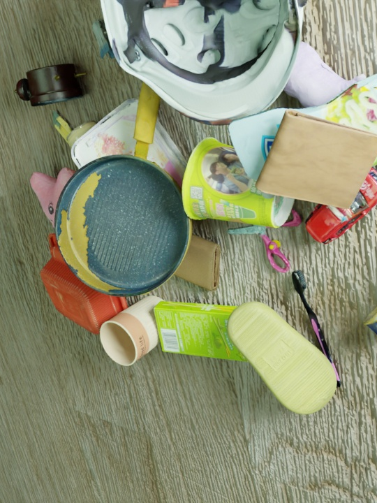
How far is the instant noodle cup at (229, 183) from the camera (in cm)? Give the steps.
Endpoints: (182, 200), (294, 201)
Actual span ≈ 14.6 cm
Apparent span = √((294 - 182)² + (201 - 200)²) = 112 px
Focal length ≈ 640 px
Depth = focal length × actual span / apparent span = 640 × 14.6 / 112 = 83.4 cm
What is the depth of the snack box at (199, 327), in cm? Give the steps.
Endpoints: (154, 307), (245, 360)
Actual span ≈ 16.8 cm
Apparent span = √((245 - 154)² + (360 - 307)²) = 105 px
Depth = focal length × actual span / apparent span = 640 × 16.8 / 105 = 102.4 cm
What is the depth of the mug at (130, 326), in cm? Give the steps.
Endpoints: (100, 339), (162, 300)
Actual span ≈ 12.5 cm
Apparent span = √((162 - 100)² + (339 - 300)²) = 73 px
Depth = focal length × actual span / apparent span = 640 × 12.5 / 73 = 109.6 cm
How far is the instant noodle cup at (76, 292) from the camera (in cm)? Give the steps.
Endpoints: (47, 236), (127, 307)
Actual span ≈ 19.0 cm
Apparent span = √((127 - 47)² + (307 - 236)²) = 107 px
Depth = focal length × actual span / apparent span = 640 × 19.0 / 107 = 113.6 cm
